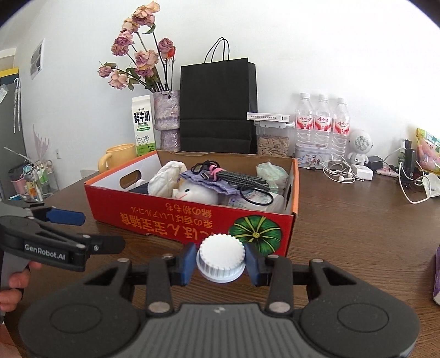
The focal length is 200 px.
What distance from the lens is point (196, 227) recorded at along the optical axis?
23.5cm

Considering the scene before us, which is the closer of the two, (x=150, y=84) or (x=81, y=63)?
(x=150, y=84)

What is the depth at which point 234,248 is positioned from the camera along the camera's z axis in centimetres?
13.0

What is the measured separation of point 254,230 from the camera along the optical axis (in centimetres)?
20.9

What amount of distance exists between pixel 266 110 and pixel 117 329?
716mm

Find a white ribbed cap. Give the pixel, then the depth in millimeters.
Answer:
(220,259), 123 millimeters

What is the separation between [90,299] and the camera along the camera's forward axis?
5.0 centimetres

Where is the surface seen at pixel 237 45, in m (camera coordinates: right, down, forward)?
(0.062, -0.538, 0.571)

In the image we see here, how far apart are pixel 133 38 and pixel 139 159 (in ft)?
2.420

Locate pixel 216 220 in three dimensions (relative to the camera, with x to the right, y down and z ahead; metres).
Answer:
(-0.004, 0.024, 0.220)

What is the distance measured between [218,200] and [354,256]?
7.93 inches

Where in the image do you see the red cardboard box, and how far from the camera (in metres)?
(176, 220), 0.241 metres

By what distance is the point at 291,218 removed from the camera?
0.627ft

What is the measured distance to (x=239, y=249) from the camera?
13.0cm

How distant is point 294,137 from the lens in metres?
0.599

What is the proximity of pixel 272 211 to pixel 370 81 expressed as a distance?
0.617 meters

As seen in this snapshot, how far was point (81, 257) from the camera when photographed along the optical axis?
11.0 centimetres

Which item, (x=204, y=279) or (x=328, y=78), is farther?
(x=328, y=78)

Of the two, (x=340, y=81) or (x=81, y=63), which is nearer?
(x=340, y=81)
